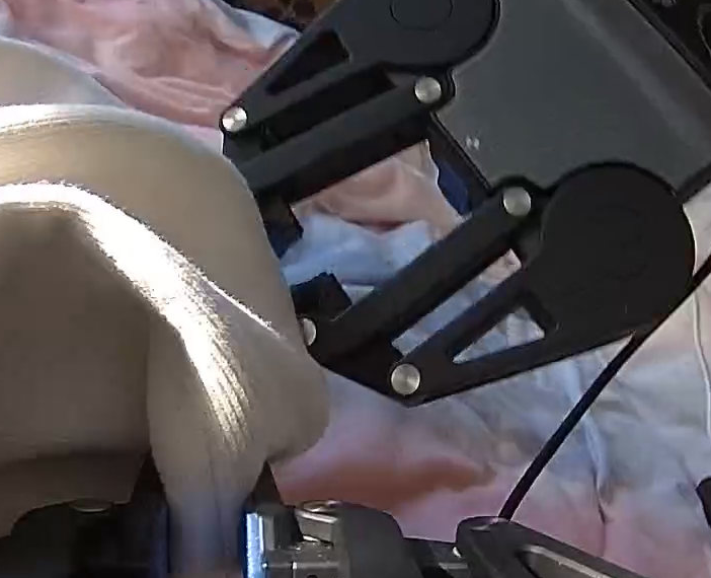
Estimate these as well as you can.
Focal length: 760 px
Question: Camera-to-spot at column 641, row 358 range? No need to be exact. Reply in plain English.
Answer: Looks like 57 centimetres.

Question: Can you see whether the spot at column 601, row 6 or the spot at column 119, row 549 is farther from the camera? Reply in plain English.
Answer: The spot at column 601, row 6 is deeper.

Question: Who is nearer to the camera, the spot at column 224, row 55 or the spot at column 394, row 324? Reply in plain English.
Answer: I'd say the spot at column 394, row 324.

